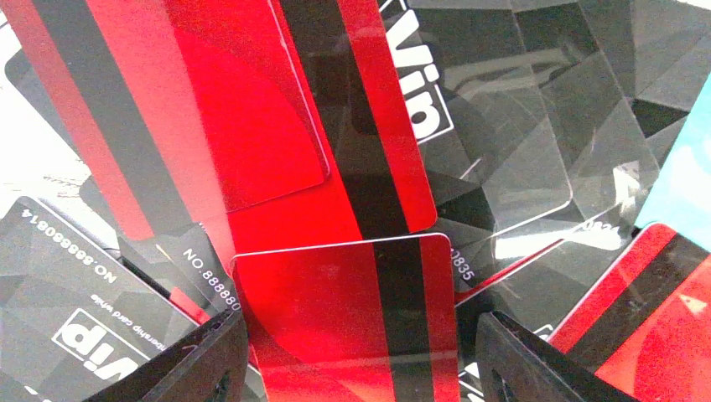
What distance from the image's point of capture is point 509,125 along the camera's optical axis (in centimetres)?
7.9

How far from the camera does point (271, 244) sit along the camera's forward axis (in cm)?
8.8

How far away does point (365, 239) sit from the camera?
8.7cm

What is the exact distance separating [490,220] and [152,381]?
7.6 cm

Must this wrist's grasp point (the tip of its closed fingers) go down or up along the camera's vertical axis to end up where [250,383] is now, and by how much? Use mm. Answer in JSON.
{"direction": "down", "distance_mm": 18}

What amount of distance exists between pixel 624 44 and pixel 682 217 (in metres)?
0.044

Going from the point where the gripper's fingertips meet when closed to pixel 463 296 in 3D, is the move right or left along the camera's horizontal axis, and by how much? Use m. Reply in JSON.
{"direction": "right", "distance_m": 0.025}

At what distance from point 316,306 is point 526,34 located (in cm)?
7.7

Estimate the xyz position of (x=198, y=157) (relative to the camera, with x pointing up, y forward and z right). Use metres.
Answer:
(0.010, 0.083, -0.036)

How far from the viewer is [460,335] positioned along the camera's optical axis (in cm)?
9.5

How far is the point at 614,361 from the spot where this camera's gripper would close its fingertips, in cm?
6.9

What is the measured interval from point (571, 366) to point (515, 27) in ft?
0.215

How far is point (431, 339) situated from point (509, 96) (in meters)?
0.062

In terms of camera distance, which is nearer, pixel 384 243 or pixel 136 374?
pixel 136 374

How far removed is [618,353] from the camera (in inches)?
3.82

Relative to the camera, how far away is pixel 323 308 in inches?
3.56

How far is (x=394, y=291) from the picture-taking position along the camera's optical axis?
0.292 ft

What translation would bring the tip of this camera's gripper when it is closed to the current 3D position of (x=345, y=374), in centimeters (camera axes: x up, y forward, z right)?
(-1.2, 0.1, -0.5)

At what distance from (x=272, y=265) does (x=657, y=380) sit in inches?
4.31

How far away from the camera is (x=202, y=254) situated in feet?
0.298

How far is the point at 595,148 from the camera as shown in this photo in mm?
81

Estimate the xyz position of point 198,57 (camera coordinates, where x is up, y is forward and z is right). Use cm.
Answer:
(3.0, 7.6, -3.4)

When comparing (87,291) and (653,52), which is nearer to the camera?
(653,52)

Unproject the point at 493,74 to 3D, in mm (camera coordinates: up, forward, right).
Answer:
(27, 76, 29)
